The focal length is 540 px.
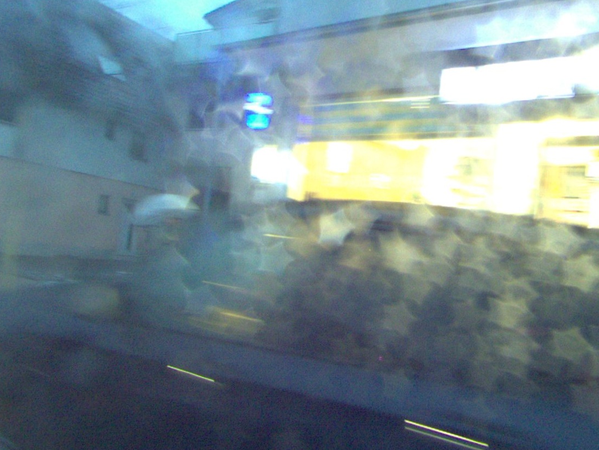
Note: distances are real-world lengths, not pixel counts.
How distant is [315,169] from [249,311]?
201 inches

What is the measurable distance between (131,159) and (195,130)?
8.86 ft

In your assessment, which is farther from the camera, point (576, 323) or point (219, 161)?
point (219, 161)

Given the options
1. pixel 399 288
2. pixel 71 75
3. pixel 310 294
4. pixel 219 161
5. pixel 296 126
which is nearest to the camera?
pixel 399 288

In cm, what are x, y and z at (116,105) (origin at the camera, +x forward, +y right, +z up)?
(515, -166, 104)

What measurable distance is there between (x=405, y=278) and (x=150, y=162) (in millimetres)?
20552

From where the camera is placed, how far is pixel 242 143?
20152mm

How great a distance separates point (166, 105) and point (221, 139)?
14.6 m

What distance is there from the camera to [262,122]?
7420 millimetres

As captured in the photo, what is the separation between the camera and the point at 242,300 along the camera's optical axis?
2.71 meters

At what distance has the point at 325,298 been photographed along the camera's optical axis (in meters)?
1.87

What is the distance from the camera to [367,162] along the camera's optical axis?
8471mm

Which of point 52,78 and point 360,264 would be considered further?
point 52,78

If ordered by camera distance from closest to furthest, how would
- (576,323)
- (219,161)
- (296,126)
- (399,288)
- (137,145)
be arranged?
1. (576,323)
2. (399,288)
3. (296,126)
4. (219,161)
5. (137,145)

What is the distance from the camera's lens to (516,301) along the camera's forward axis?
5.20 ft

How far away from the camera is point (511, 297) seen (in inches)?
65.2

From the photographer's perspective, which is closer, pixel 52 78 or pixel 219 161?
pixel 52 78

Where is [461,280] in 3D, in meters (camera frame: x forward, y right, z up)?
(1.70, 0.52, -0.17)

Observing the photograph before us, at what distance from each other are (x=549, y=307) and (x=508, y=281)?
151 mm

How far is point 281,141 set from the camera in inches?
302

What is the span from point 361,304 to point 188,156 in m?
20.5

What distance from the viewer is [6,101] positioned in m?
20.1

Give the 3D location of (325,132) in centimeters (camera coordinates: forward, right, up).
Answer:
(743, 37, 121)
